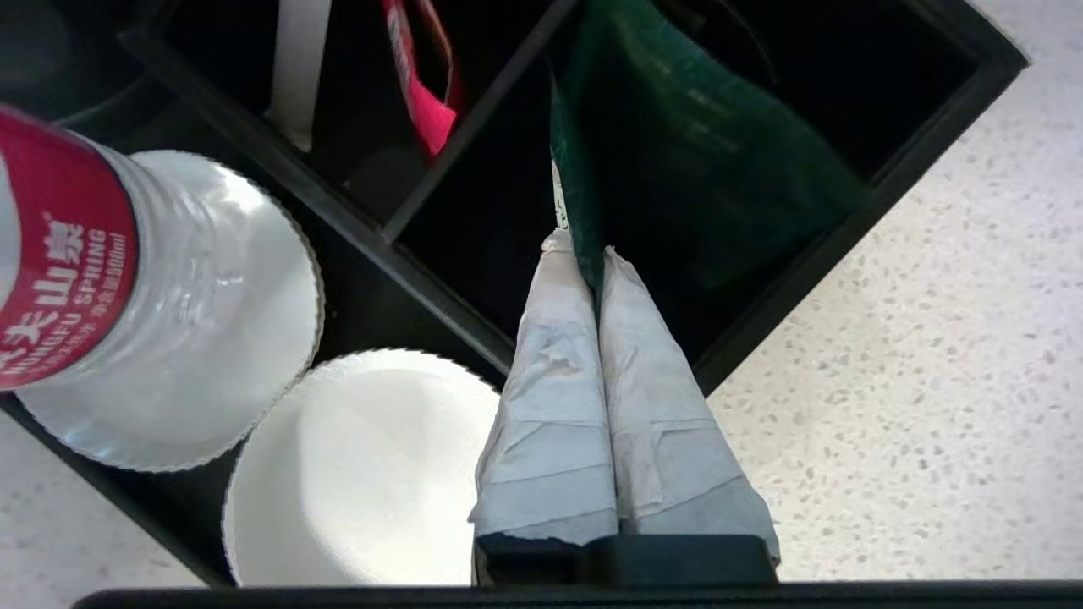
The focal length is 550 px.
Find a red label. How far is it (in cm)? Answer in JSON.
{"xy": [69, 294], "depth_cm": 11.2}
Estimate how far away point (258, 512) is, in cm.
18.2
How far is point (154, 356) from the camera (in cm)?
15.8
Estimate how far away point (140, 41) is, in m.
0.138
